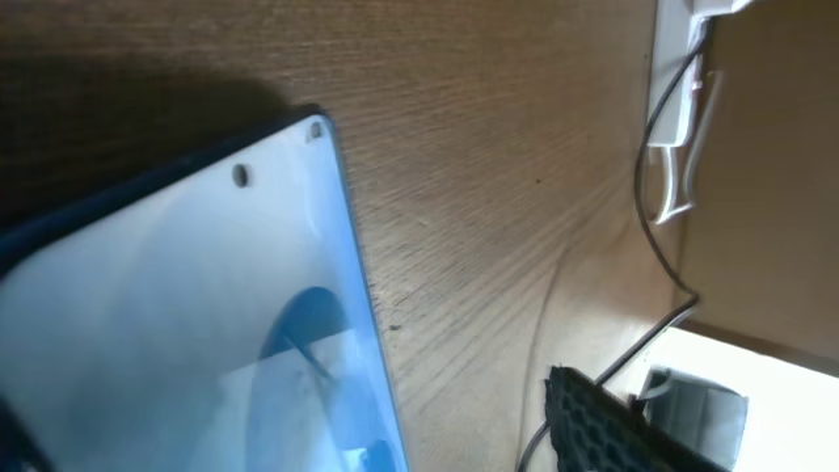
| the phone near (193,359) offset from gripper (L/R) | 0.038 metres left |
| Up/down (gripper camera) from the tool axis to the phone near (193,359) | up |
| distance from camera to the phone near (193,359) | 0.073 metres |
